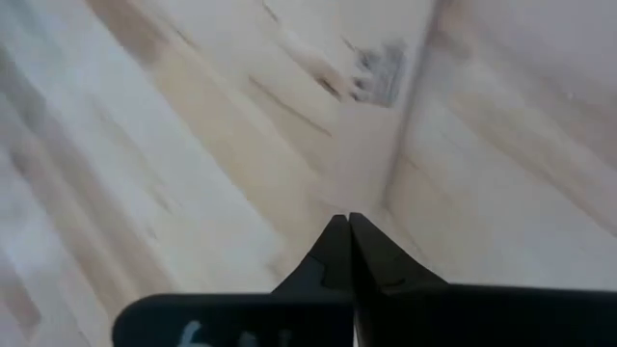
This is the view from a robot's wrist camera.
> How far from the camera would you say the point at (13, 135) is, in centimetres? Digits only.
28.7
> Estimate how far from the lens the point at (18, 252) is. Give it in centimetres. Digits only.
30.5
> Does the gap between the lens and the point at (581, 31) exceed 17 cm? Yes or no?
No
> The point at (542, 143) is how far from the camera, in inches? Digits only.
4.8
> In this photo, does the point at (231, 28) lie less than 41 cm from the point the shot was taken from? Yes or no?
Yes
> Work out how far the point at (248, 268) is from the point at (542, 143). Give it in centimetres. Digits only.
16.1
